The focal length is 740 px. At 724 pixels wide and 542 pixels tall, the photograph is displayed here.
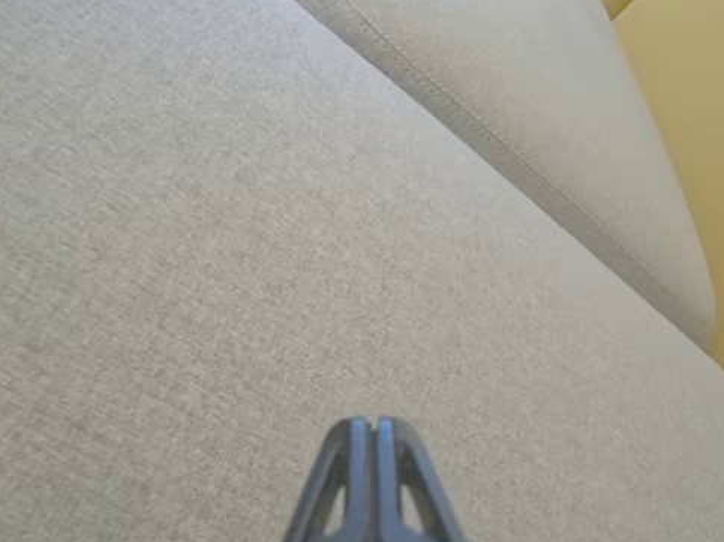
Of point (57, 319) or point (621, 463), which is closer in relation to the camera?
point (57, 319)

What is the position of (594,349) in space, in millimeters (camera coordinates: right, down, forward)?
(120, 41, 374)

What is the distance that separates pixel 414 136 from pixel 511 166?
27.6cm

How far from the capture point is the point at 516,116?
2.219 feet

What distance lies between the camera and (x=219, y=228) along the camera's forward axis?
0.248m

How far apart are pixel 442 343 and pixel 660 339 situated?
24.0 centimetres

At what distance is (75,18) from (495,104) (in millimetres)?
451

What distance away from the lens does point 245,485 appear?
0.191 metres

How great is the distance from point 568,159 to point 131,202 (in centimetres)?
54.5

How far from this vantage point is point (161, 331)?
0.205 meters

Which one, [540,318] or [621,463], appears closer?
[621,463]

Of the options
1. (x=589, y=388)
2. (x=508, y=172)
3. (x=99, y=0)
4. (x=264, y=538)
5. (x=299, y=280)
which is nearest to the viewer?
(x=264, y=538)

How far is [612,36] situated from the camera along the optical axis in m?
1.232

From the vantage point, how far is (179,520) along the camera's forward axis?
174 mm

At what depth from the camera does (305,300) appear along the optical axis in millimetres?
250

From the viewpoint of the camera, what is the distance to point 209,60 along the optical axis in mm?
314

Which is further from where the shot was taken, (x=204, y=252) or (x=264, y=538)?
(x=204, y=252)

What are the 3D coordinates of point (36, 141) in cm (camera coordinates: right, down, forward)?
(-9.5, -3.8, 22.2)

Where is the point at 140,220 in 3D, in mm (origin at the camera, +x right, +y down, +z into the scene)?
(-67, -15, 227)

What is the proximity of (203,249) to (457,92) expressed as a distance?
1.481 feet

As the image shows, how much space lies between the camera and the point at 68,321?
0.622 ft

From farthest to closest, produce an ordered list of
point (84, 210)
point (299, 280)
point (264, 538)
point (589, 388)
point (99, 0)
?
point (589, 388), point (99, 0), point (299, 280), point (84, 210), point (264, 538)

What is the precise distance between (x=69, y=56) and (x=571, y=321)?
257mm
